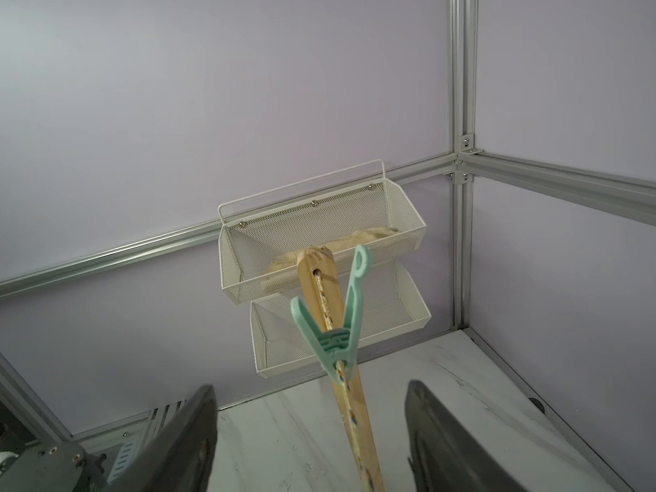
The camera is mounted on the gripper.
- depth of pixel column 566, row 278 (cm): 44.6
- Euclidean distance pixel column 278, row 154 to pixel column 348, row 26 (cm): 22.5
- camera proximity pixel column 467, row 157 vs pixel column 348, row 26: pixel column 348, row 26
